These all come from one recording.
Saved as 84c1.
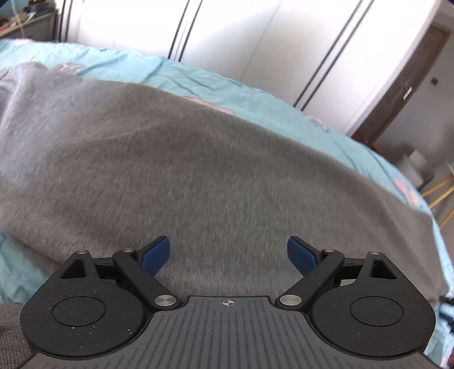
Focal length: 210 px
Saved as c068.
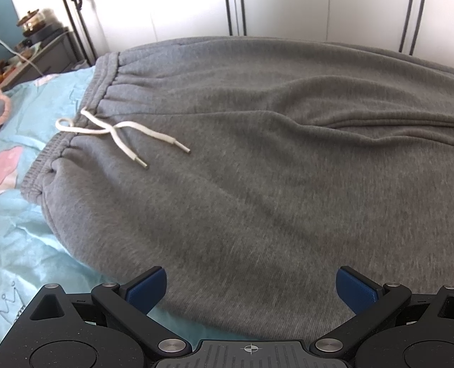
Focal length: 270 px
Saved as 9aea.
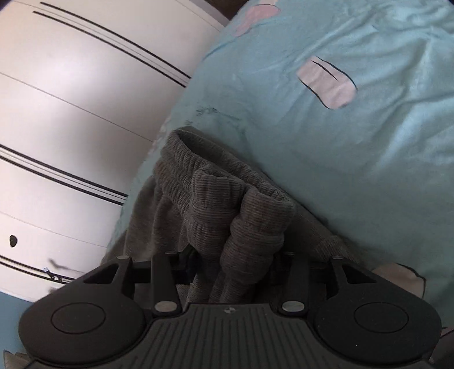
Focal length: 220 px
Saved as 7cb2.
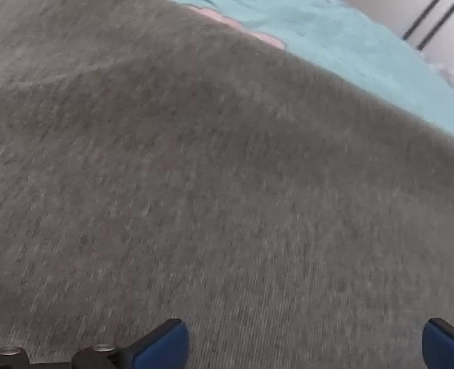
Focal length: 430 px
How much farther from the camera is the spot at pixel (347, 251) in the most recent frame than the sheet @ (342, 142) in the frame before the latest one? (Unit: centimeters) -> 7.2 centimeters
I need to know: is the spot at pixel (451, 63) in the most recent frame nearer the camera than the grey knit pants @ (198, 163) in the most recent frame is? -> No
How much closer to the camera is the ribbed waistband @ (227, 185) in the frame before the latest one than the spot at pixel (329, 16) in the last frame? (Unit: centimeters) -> 33.7 centimeters
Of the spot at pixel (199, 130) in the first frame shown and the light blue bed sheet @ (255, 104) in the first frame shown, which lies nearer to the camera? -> The spot at pixel (199, 130) in the first frame shown
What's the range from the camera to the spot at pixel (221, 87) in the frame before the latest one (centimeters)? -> 29.6 centimeters
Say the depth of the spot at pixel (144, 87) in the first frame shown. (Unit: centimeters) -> 24.8 centimeters
